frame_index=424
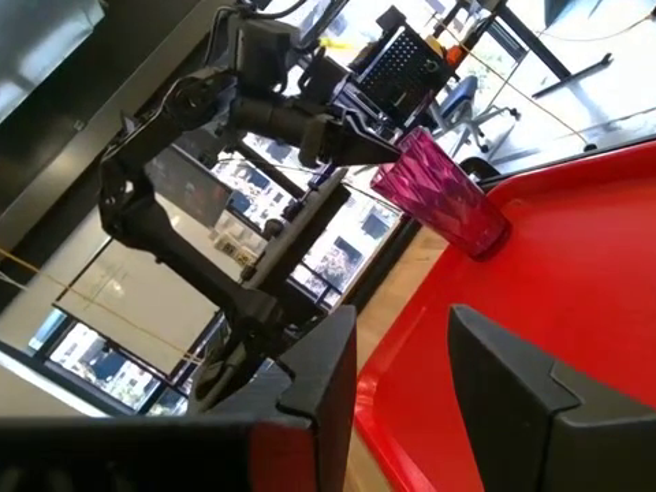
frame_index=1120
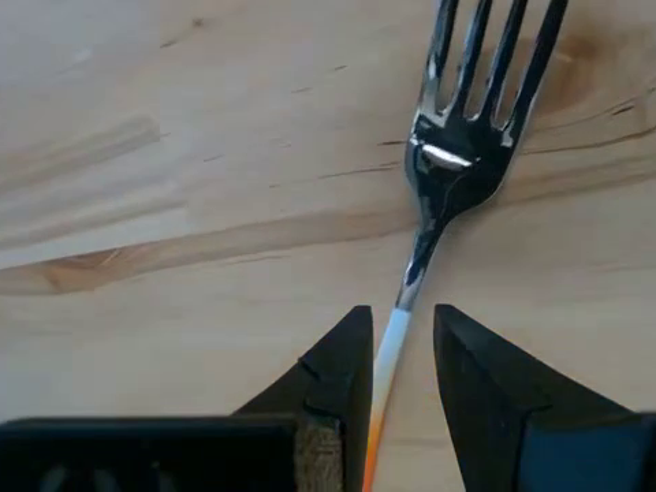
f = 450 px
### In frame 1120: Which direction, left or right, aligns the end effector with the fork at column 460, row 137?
right

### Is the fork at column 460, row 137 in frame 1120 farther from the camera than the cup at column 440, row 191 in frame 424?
no

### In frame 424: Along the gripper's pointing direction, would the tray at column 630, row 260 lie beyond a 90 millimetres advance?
yes

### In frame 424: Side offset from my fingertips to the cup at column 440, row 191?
right: 71 millimetres

